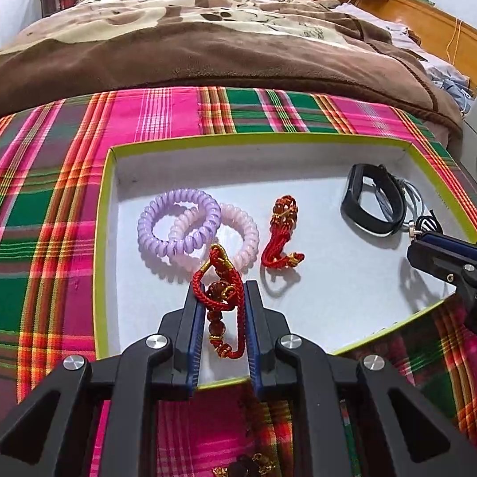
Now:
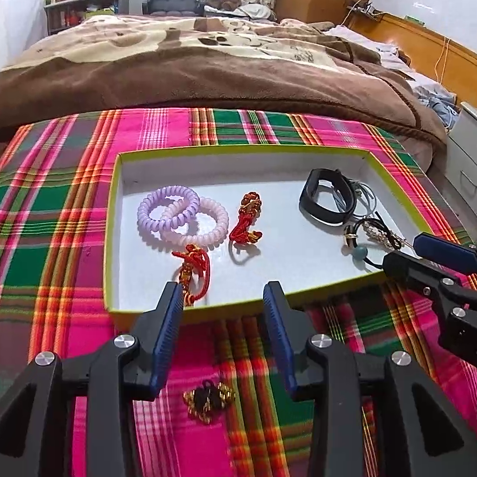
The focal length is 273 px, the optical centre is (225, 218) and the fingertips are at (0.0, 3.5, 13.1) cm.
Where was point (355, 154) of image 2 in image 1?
[395, 144]
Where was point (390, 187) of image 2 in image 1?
[436, 186]
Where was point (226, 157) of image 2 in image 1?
[247, 149]
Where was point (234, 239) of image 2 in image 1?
[269, 264]
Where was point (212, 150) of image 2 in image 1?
[230, 139]
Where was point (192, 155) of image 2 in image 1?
[204, 146]
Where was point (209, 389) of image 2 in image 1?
[244, 464]
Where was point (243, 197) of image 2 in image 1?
[274, 202]
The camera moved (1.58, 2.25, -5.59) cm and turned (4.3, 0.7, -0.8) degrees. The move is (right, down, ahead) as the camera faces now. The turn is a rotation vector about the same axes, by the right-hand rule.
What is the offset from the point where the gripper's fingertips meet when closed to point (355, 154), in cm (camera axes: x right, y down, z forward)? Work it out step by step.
Match in image 1: (395, 144)
Lens distortion: too large to triangulate
Estimated depth: about 28.8 cm
Right of the camera: about 15.3 cm
Down from the camera: about -7.6 cm
From the fingertips = (right, down, depth) - fingertips = (15.3, -7.6, 28.8) - (0.0, 3.5, 13.1) = (15.3, -11.1, 15.7) cm
Would the fingertips close on that exact spot? no
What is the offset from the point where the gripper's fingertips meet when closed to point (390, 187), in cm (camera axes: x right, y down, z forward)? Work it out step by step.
Match in image 1: (436, 186)
Lens distortion: too large to triangulate
Estimated depth: about 26.1 cm
Right of the camera: about 18.3 cm
Down from the camera: about -3.5 cm
From the fingertips = (right, down, depth) - fingertips = (18.3, -3.5, 26.1) - (0.0, 3.5, 13.1) = (18.3, -7.0, 13.0) cm
Would the fingertips close on that exact spot? no
